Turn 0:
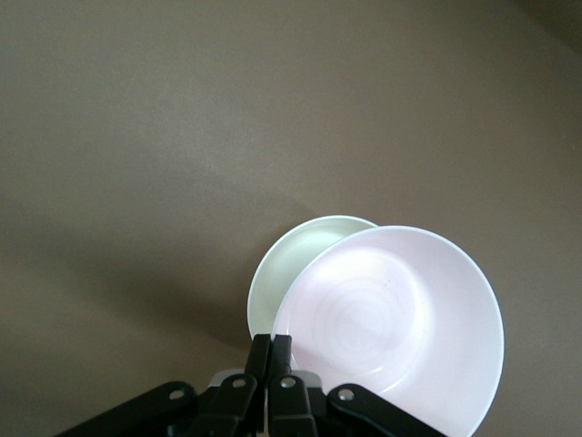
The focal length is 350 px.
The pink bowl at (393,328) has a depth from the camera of 20.1 centimetres.
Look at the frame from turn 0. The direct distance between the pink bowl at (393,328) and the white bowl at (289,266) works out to 8.8 centimetres.
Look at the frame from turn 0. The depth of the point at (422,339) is 19.7 centimetres.
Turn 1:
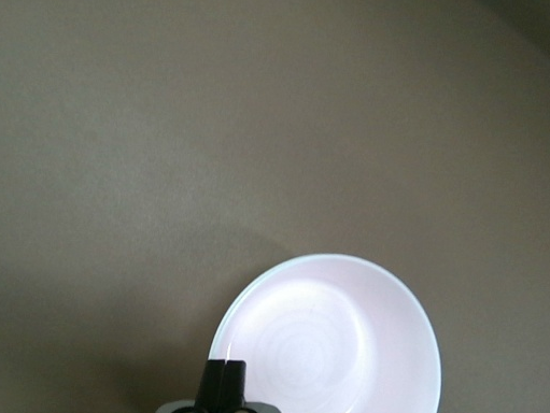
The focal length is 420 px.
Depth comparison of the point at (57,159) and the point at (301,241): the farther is the point at (301,241).
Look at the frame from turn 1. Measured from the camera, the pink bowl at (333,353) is 23.2 centimetres away.
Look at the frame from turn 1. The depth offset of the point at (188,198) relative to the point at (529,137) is -7.3 centimetres.
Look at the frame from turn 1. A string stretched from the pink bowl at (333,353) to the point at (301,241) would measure 6.6 centimetres.
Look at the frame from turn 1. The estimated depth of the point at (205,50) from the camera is 24.5 centimetres.
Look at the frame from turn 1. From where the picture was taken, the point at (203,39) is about 24.6 centimetres away.
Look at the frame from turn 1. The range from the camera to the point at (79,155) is 21.8 centimetres.
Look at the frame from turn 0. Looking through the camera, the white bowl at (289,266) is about 25.8 centimetres away.
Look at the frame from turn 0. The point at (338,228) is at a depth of 26.8 centimetres.
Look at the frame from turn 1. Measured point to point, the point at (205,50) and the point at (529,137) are 23.1 centimetres apart.
